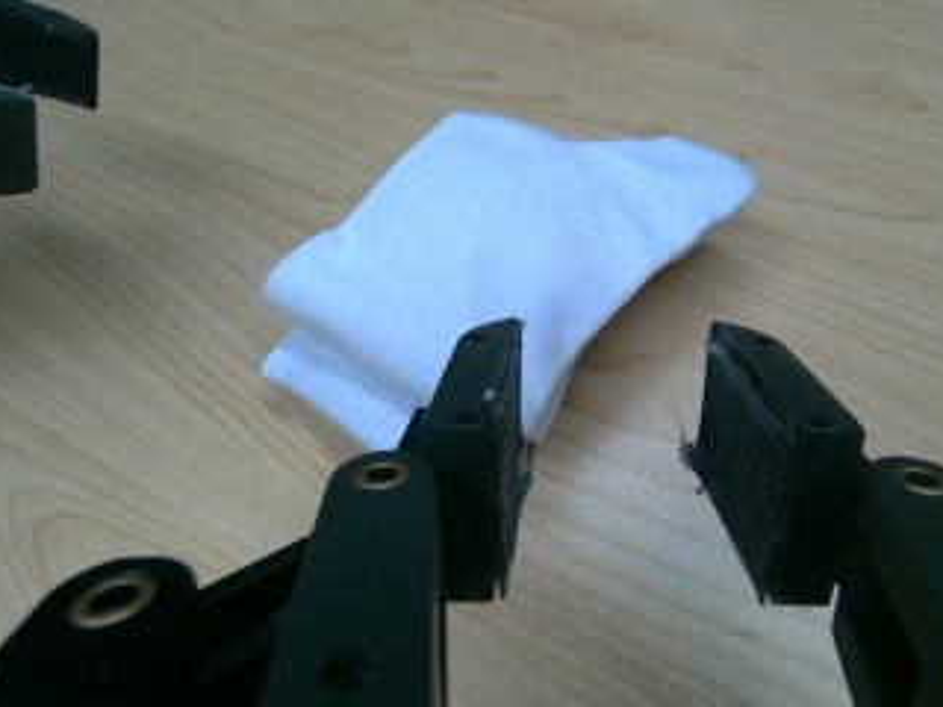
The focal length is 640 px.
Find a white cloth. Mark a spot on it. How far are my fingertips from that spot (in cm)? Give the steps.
Where the fingertips would meet: pixel (611, 402), depth ~ 11.2 cm
White cloth: pixel (523, 222), depth ~ 16.2 cm
Ahead = object depth - fingertip depth = 16.2 - 11.2 = 5.0 cm
Right of the fingertips ~ -1.8 cm
Down from the fingertips ~ -4.2 cm
Total distance = sqrt(ahead**2 + right**2 + down**2) = sqrt(5.0**2 + (-1.8)**2 + (-4.2)**2) = 6.8 cm
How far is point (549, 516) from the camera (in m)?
0.155
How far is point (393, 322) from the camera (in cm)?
15.5
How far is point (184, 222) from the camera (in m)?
0.232
